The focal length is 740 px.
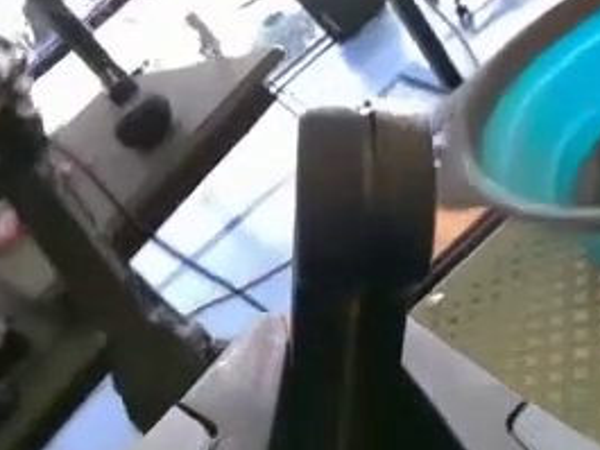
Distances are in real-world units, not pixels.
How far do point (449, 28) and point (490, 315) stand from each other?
2958 millimetres

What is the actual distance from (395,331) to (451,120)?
0.32 m

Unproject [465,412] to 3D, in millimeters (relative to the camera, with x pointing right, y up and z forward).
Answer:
(16, -18, 73)

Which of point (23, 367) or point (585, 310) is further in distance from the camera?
point (23, 367)

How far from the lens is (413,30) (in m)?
2.67

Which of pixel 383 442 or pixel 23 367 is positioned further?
pixel 23 367

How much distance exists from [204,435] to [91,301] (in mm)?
491

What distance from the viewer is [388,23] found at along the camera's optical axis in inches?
135.63

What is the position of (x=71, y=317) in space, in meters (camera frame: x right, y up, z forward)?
(-0.294, -0.119, 0.927)

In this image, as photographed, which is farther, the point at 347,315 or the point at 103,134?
the point at 103,134

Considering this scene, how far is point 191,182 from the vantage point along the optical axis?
905 millimetres

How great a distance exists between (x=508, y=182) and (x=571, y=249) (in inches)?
2.26

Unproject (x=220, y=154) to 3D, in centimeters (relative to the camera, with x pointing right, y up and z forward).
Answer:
(-10.1, 8.9, 92.5)

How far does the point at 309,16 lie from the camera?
3.60m

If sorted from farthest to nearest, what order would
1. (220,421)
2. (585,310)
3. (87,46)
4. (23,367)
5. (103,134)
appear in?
(87,46)
(103,134)
(23,367)
(585,310)
(220,421)

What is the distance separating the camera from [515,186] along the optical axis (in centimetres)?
36.1

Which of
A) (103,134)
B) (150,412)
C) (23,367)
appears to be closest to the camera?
(150,412)

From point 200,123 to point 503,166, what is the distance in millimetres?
611

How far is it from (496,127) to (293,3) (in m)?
3.43

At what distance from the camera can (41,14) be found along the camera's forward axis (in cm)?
127.4

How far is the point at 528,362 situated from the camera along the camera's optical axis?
352 mm

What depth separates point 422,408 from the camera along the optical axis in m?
0.08

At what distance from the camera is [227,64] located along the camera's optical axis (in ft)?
3.39
